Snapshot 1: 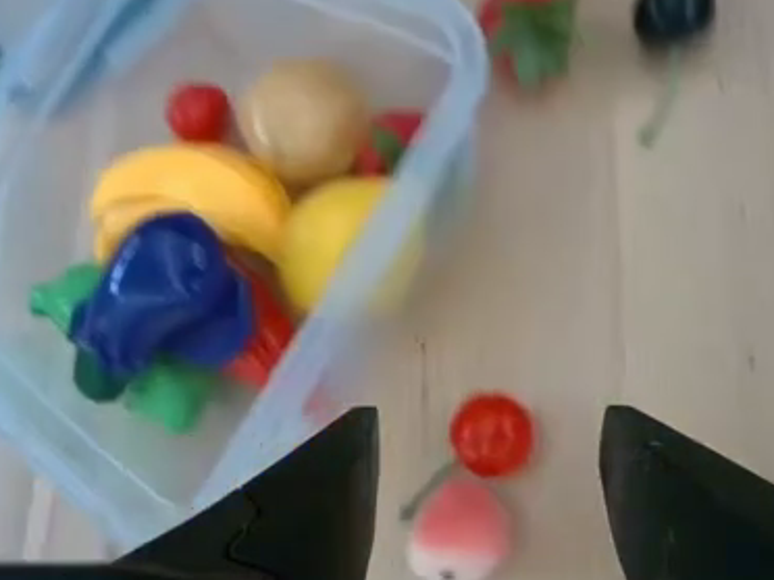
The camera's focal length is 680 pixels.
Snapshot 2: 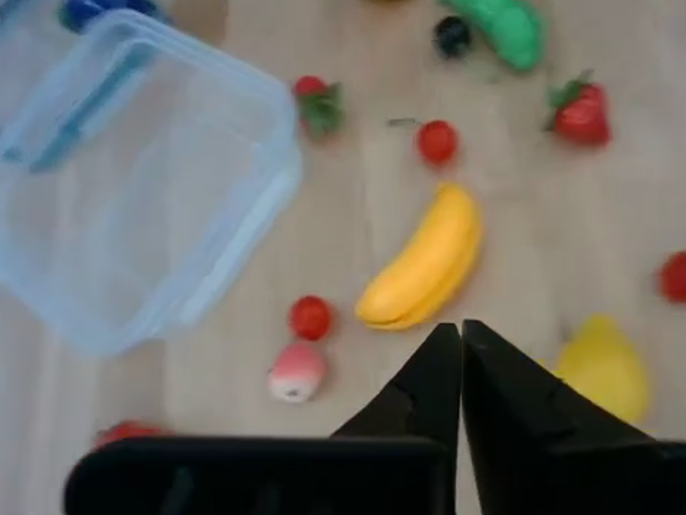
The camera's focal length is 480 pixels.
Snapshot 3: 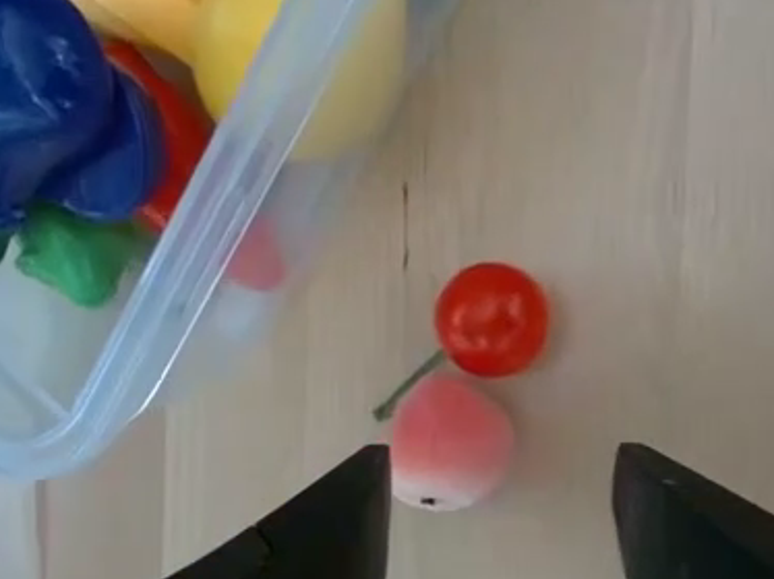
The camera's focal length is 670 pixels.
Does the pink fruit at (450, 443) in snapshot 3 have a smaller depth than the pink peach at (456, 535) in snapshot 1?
yes

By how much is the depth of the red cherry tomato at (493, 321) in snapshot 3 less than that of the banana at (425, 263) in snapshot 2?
10.4 centimetres

